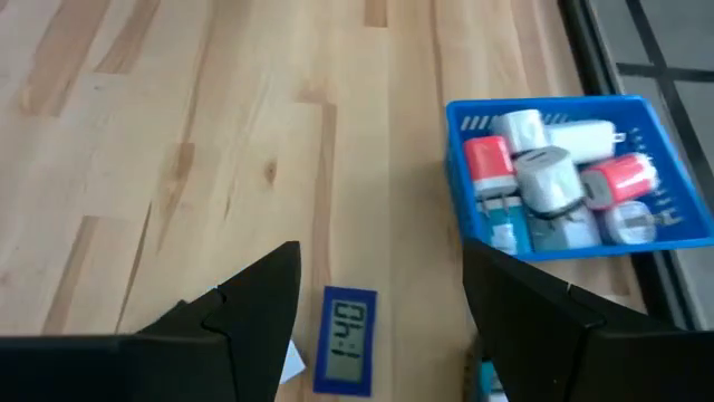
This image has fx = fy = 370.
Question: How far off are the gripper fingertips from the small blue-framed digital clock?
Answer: 136 mm

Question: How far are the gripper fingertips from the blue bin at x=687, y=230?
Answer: 232 mm

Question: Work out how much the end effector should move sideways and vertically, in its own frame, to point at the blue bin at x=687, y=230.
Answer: 199 mm right; 42 mm down

